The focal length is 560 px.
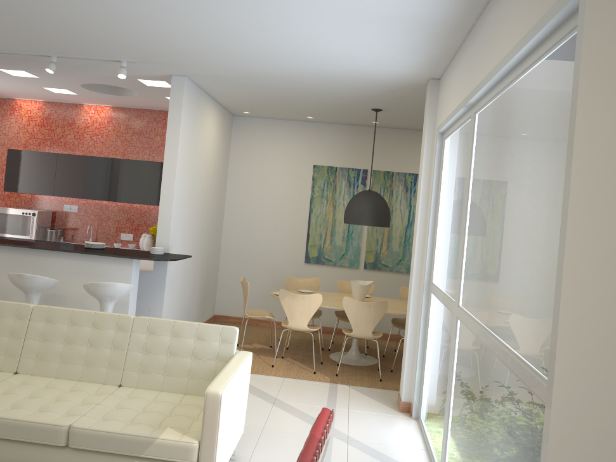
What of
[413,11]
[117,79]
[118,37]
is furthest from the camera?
[117,79]

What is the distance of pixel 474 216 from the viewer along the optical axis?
3608 millimetres

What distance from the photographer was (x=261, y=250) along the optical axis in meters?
8.66

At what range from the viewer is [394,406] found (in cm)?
557

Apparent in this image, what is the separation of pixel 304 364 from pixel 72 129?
532 cm

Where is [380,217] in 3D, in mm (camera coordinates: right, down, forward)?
(900, -162, 6932)

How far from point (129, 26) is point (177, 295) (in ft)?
10.8

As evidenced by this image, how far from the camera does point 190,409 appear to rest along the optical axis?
12.3 feet

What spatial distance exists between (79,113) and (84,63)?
10.1 feet

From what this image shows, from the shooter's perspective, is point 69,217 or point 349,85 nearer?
point 349,85

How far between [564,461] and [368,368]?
522 cm

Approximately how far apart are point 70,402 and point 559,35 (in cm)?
351

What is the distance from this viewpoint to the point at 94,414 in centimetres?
354

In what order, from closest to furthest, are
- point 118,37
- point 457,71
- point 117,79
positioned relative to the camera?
point 457,71, point 118,37, point 117,79

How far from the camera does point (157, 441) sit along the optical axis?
3290mm

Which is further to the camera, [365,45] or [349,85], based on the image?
[349,85]

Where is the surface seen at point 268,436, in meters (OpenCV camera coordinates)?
(-0.31, 1.63, 4.57)

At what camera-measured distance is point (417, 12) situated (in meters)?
3.66

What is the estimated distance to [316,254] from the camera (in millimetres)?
8570

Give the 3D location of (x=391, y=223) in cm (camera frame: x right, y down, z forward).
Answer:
(126, -11, 847)

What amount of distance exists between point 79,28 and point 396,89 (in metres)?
3.15

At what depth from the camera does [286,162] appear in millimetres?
8594
